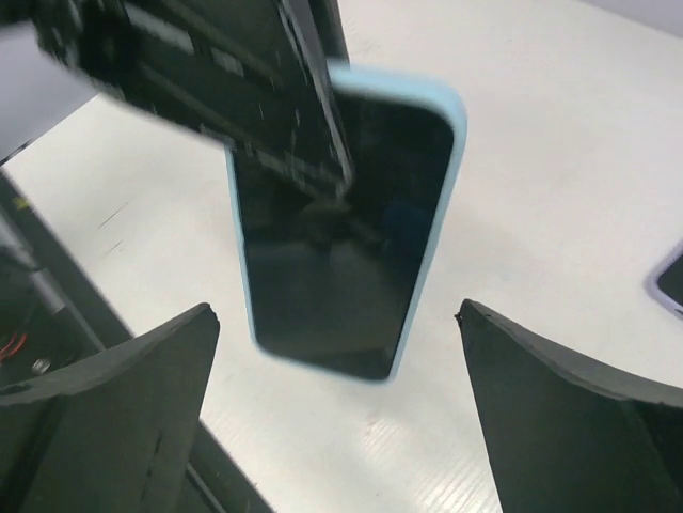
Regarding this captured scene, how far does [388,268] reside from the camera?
160 mm

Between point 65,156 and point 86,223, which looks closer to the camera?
point 86,223

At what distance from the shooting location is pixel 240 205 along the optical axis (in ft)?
0.512

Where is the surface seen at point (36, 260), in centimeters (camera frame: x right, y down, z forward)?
(-37.3, -0.2, 50.2)

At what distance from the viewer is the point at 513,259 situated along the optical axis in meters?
0.418

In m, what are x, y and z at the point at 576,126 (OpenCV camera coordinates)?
(0.268, -0.155, 0.473)

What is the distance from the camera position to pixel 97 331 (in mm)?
451

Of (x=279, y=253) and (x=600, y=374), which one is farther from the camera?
(x=279, y=253)

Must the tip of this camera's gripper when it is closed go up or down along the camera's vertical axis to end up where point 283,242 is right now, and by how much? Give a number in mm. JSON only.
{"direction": "up", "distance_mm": 25}

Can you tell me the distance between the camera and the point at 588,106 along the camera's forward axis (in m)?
0.483

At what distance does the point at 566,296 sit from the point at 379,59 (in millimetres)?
387

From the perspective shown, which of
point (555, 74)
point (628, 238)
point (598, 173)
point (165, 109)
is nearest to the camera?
point (165, 109)

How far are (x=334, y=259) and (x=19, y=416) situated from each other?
0.381ft

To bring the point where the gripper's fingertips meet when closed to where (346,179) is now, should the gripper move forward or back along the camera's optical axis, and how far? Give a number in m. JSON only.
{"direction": "back", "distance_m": 0.018}

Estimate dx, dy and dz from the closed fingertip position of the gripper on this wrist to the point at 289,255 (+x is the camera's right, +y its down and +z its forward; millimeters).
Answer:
(-20, -20, 18)

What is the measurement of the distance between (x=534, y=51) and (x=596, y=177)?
0.201m

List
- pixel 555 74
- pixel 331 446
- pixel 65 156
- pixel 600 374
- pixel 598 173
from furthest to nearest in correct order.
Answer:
pixel 65 156 > pixel 555 74 > pixel 598 173 > pixel 331 446 > pixel 600 374

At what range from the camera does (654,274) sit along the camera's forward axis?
1.278 feet

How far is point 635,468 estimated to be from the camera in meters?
0.062

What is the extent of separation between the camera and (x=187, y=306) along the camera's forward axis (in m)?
0.447

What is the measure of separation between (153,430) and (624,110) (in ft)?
1.862

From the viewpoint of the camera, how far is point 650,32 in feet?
1.689

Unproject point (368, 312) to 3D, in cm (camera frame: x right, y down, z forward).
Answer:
(1.1, 2.2, 18.0)

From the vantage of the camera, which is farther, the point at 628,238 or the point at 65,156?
the point at 65,156

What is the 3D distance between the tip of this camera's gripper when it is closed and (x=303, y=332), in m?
0.056

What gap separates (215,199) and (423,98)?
0.425m

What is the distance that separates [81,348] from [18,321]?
8.6 cm
